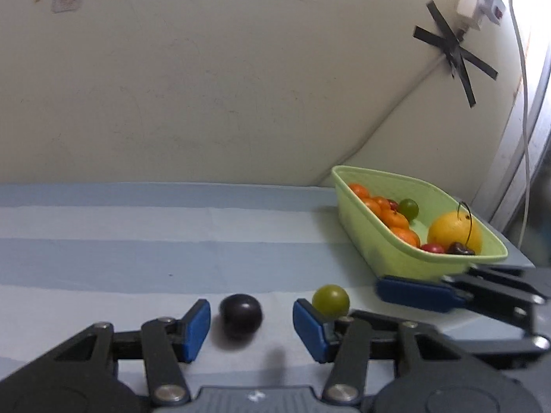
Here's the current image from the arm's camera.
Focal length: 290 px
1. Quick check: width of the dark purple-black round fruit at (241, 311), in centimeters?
about 2.3 centimeters
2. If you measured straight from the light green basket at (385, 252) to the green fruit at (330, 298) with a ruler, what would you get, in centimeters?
about 6.8 centimeters
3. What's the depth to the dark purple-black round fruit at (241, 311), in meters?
about 0.158 meters
